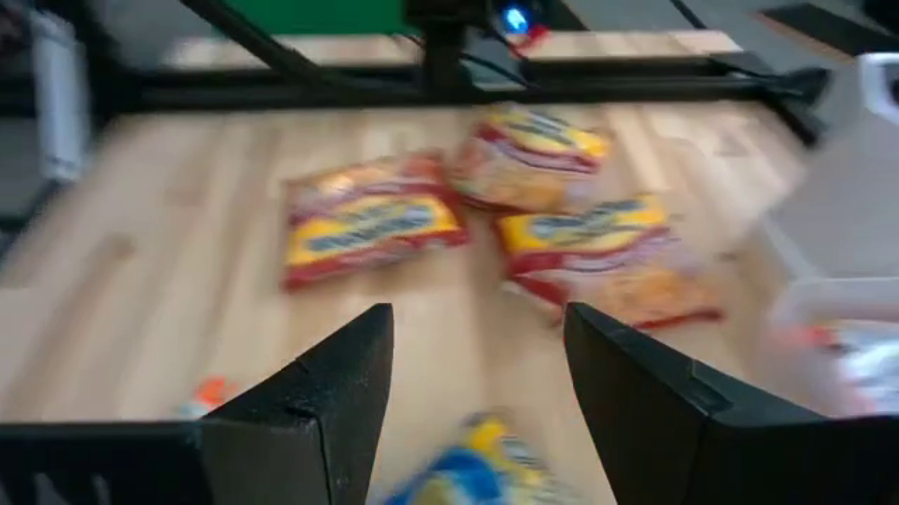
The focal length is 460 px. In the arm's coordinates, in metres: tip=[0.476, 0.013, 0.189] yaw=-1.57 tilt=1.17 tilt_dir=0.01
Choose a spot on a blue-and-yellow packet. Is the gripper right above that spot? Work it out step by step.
Blue-and-yellow packet: at (471, 467)
Where the gripper would land: below the picture
Error right in the picture: about -0.003 m
Error up in the picture: about 0.023 m
Picture right, in the arm's axes = (cos(yaw), sin(yaw)) = (cos(-1.57), sin(-1.57)) = (0.001, -1.000)
Picture up, in the arm's axes = (-sin(yaw), cos(yaw)) = (1.000, 0.001)
Move = error right * picture right + error up * picture up = -0.003 * (0.001, -1.000) + 0.023 * (1.000, 0.001) = (0.023, 0.003) m
Goal = tip + move = (0.476, 0.013) + (0.023, 0.003) = (0.499, 0.016) m
Distance to move = sqrt(0.023^2 + 0.003^2) = 0.023 m
Lined up (within 0.02 m)? 0.023 >= 0.02, so no
